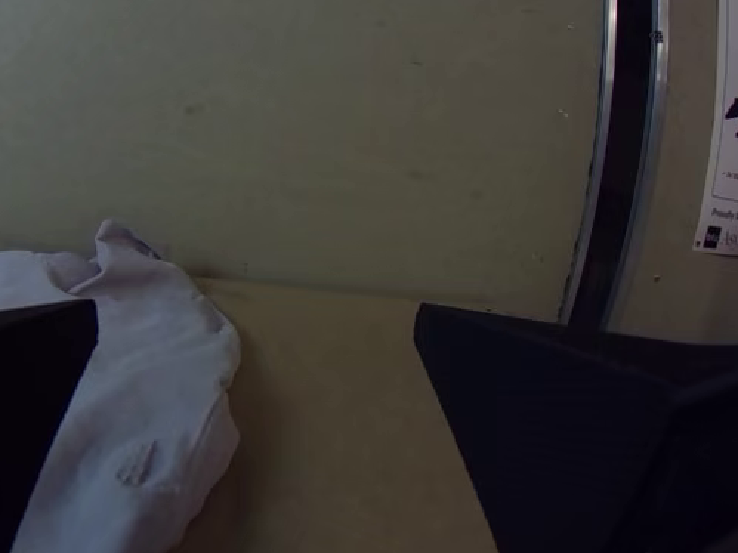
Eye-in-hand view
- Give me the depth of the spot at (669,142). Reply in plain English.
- That's 59.0 cm.
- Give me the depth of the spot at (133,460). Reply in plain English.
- That's 20.7 cm.
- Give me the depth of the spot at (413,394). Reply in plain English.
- That's 39.4 cm.
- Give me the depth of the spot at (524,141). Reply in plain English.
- That's 57.3 cm.
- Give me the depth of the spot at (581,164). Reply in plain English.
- That's 59.5 cm.
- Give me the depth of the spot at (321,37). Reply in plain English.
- That's 50.3 cm.
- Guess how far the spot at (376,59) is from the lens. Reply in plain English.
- 51.9 cm from the camera.
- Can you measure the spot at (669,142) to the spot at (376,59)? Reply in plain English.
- Around 41.8 cm.
